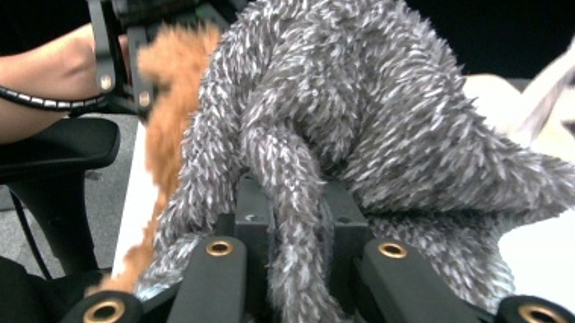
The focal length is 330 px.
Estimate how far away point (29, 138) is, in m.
0.395
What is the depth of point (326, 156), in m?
0.095
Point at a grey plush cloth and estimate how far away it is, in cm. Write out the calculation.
Pixel: (333, 97)
Edges: (199, 111), (503, 261)
Size in the image = sqrt((503 - 199)^2 + (261 - 111)^2) = 339 px
True size: about 9.7 cm
Distance from the camera = focal length * true size / size in the image = 330 * 9.7 / 339 = 9.4 cm
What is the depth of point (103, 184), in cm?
134.4
